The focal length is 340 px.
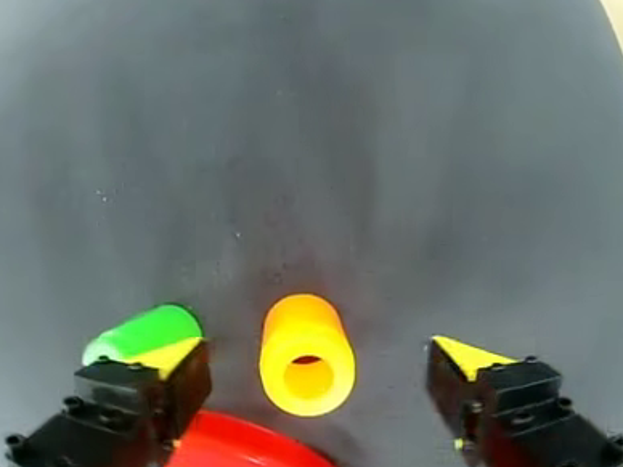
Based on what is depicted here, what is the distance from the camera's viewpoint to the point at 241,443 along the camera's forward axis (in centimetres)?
12.5

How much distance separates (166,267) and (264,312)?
4.7 centimetres

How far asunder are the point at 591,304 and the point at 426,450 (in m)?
0.12

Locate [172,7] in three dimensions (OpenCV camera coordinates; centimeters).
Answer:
(-7.8, -12.3, 14.5)

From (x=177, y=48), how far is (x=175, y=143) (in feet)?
0.17

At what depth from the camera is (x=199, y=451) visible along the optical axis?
118 mm

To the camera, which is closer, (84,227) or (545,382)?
(545,382)

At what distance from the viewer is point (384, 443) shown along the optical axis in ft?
0.46

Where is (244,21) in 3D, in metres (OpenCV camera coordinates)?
(-0.035, -0.106, 0.145)

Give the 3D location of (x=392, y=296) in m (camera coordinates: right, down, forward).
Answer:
(0.035, 0.027, 0.142)

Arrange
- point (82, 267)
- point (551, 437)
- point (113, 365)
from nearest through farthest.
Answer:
1. point (551, 437)
2. point (113, 365)
3. point (82, 267)

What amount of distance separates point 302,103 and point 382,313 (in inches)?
3.90

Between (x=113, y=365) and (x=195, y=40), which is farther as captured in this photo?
(x=195, y=40)

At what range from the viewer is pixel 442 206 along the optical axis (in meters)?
0.14

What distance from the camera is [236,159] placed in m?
0.14

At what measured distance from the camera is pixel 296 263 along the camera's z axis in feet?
0.46

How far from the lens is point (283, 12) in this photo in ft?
0.48

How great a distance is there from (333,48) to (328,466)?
20.2 cm

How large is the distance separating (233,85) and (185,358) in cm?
11.7

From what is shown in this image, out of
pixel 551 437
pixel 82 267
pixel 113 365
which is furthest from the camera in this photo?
pixel 82 267

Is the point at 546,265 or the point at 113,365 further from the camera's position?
the point at 546,265

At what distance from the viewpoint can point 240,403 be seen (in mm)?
138

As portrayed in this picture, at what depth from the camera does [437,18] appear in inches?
5.85
